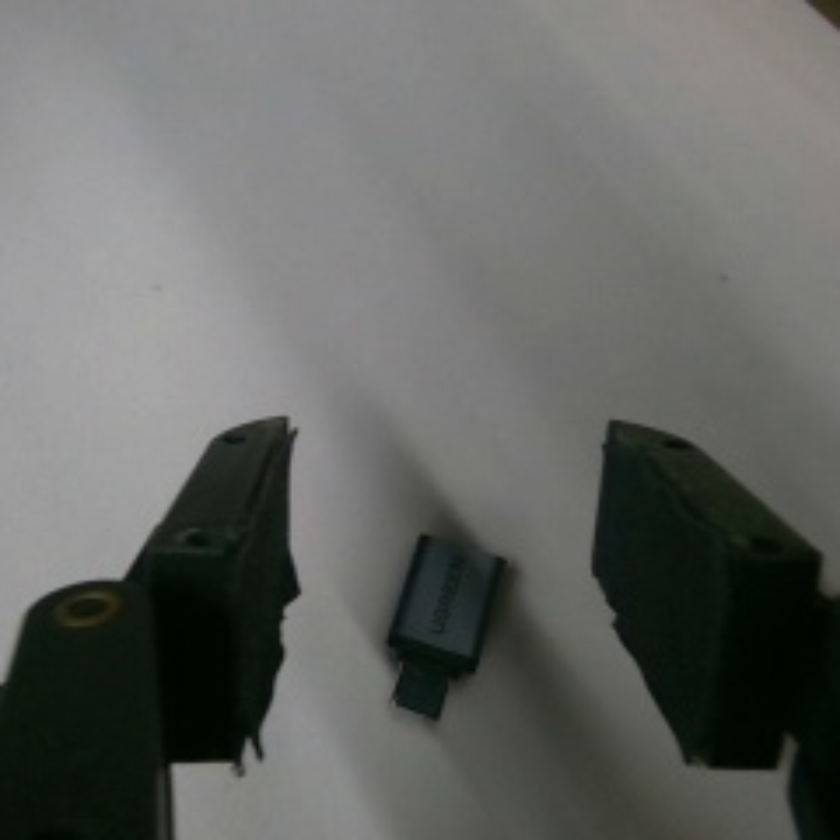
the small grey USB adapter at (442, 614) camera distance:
11.7 cm
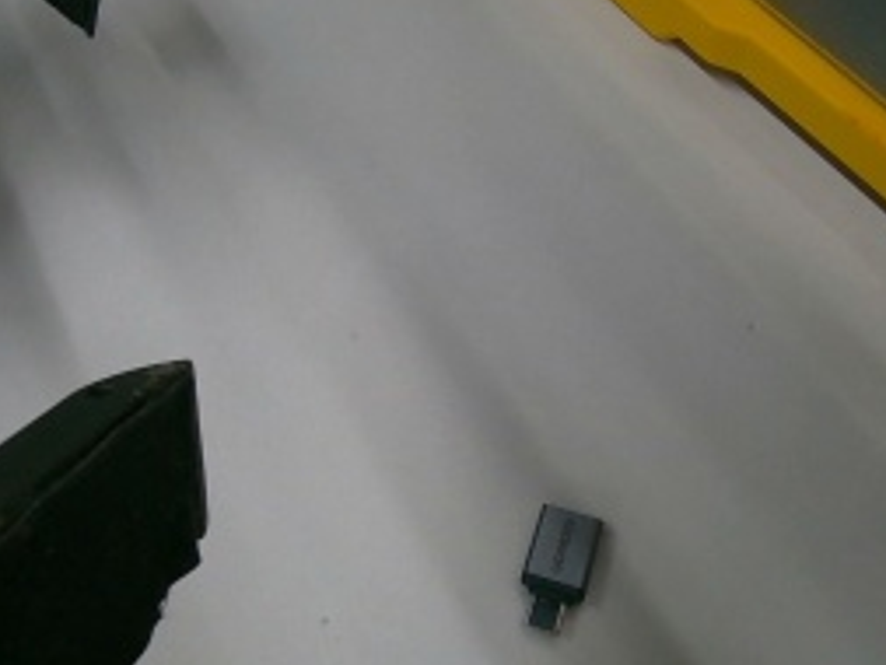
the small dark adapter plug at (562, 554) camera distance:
16.9 cm
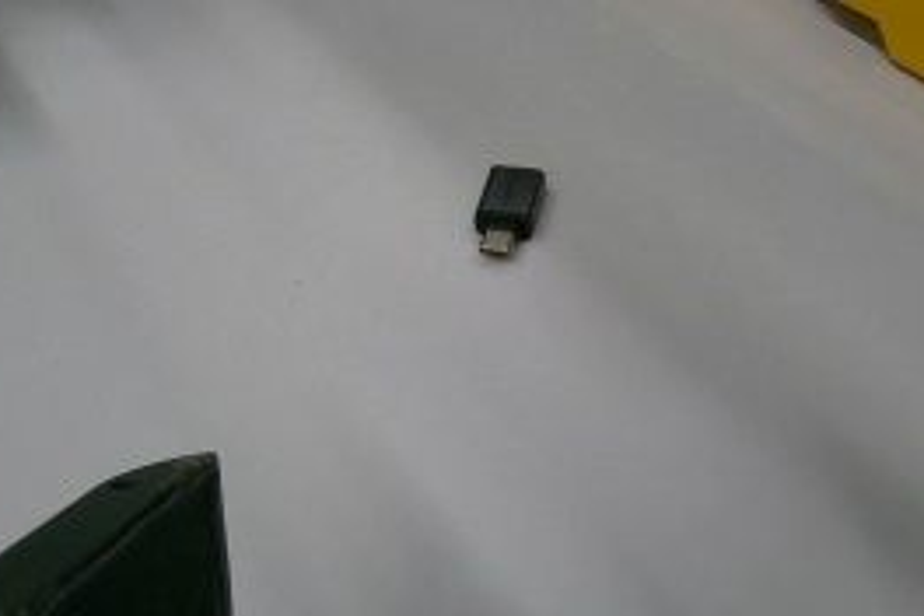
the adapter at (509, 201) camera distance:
18.9 cm
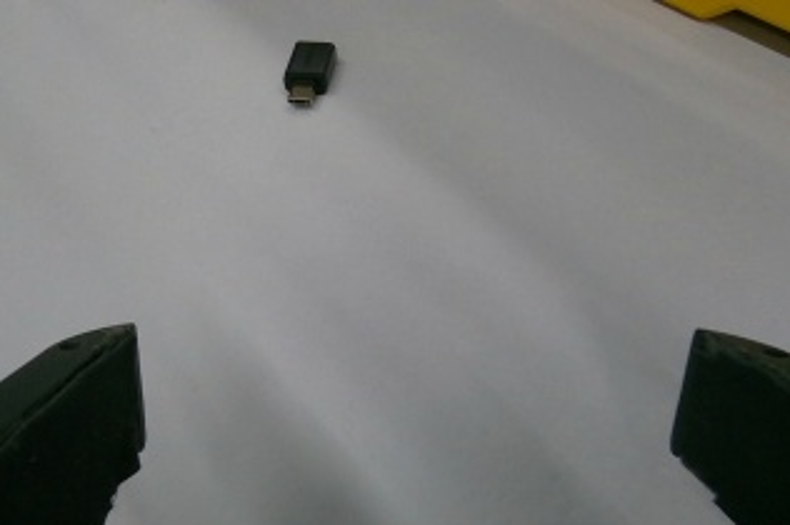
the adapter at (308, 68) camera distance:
18.0 cm
